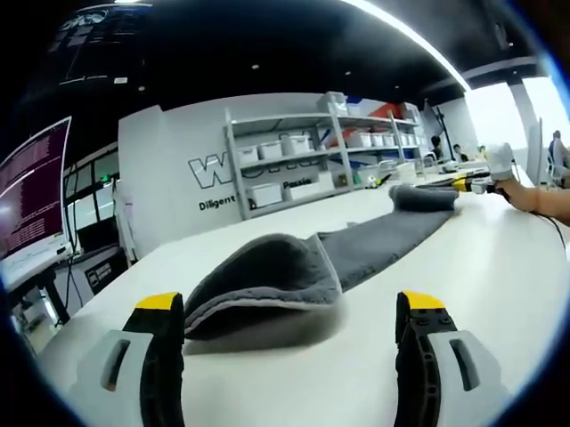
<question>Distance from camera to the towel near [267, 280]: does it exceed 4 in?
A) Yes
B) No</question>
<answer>A</answer>
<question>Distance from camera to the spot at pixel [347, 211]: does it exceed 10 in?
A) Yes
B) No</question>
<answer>A</answer>
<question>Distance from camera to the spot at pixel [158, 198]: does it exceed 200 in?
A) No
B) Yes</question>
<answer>A</answer>
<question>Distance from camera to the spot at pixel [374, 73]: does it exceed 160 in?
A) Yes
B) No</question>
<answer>B</answer>
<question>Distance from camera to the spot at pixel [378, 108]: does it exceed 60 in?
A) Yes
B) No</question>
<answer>A</answer>
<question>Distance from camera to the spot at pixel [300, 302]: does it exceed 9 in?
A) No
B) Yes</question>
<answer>A</answer>
